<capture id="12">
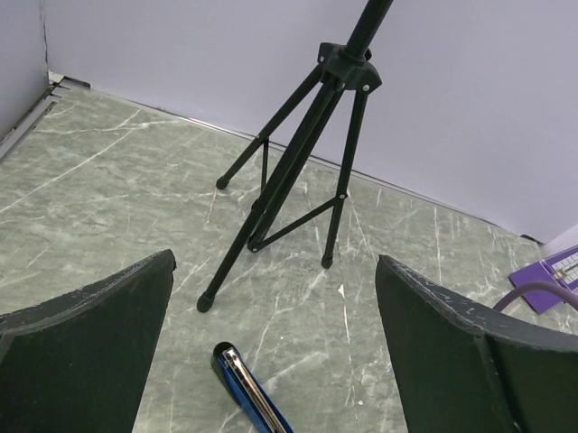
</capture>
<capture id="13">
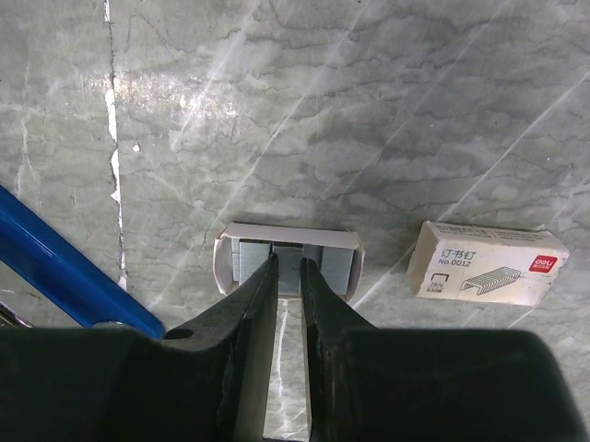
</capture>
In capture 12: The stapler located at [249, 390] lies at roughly 14.9 inches from the camera.
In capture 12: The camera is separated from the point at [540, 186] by 31.3 inches.
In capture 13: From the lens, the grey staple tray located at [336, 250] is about 5.7 inches away.
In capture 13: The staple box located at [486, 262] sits 5.6 inches from the camera.
